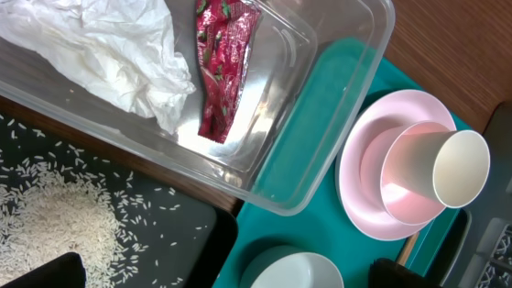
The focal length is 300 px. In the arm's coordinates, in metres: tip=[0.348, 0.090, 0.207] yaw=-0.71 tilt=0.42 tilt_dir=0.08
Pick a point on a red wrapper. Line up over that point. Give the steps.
Red wrapper: at (228, 17)
Going straight down, the gripper lands at: (161, 165)
Offset right in the image ≈ 0.055 m
Offset up in the image ≈ 0.133 m
Image right, in the arm's axes = (cos(yaw), sin(yaw)) = (cos(-0.71), sin(-0.71)) = (0.758, -0.652)
Image up, in the arm's axes = (-sin(yaw), cos(yaw)) = (0.652, 0.758)
Move = offset right · image right + offset up · image up = 0.055 · (0.758, -0.652) + 0.133 · (0.652, 0.758) = (0.128, 0.065) m
Target = tip + move = (0.348, 0.090) + (0.128, 0.065) = (0.476, 0.155) m
Length of the move = √(0.128² + 0.065²) = 0.144 m
Lined up before moving (within 0.02 m)? 0.144 ≥ 0.02, so no
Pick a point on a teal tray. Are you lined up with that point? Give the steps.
Teal tray: at (320, 230)
Going straight down, the gripper lands at: (161, 165)
Offset right in the image ≈ 0.188 m
Offset up in the image ≈ -0.088 m
Image right, in the arm's axes = (cos(yaw), sin(yaw)) = (cos(-0.71), sin(-0.71)) = (0.758, -0.652)
Image up, in the arm's axes = (-sin(yaw), cos(yaw)) = (0.652, 0.758)
Move = offset right · image right + offset up · image up = 0.188 · (0.758, -0.652) + (-0.088) · (0.652, 0.758) = (0.085, -0.189) m
Target = tip + move = (0.348, 0.090) + (0.085, -0.189) = (0.433, -0.099) m
Length of the move = √(0.085² + (-0.189)²) = 0.207 m
Lined up (within 0.02 m)? 0.207 ≥ 0.02, so no
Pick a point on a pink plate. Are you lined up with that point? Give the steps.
Pink plate: at (407, 107)
Going straight down, the gripper lands at: (161, 165)
Offset right in the image ≈ 0.295 m
Offset up in the image ≈ 0.062 m
Image right, in the arm's axes = (cos(yaw), sin(yaw)) = (cos(-0.71), sin(-0.71)) = (0.758, -0.652)
Image up, in the arm's axes = (-sin(yaw), cos(yaw)) = (0.652, 0.758)
Move = offset right · image right + offset up · image up = 0.295 · (0.758, -0.652) + 0.062 · (0.652, 0.758) = (0.264, -0.145) m
Target = tip + move = (0.348, 0.090) + (0.264, -0.145) = (0.612, -0.055) m
Length of the move = √(0.264² + (-0.145)²) = 0.301 m
Lined up (within 0.02 m)? 0.301 ≥ 0.02, so no
